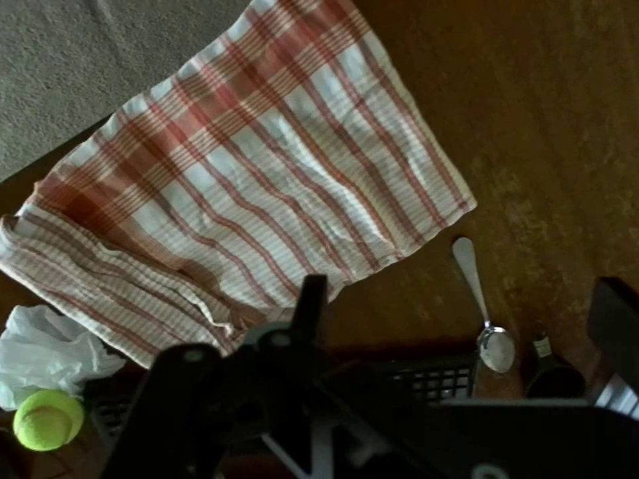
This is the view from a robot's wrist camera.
Please tell me the depth of the ball @ (47,421) as seen from the camera. Use inches.
Roughly 21.1 inches.
What is the distance between the camera and the spot at (396,99) (inches)?
Looks like 16.5 inches.
The spoon @ (495,346) vs the towel @ (254,180): is the first one nearer the camera?
No.
Check the photo: how much farther is the spot at (637,184) than the spot at (183,356) (inches)?
by 15.8 inches
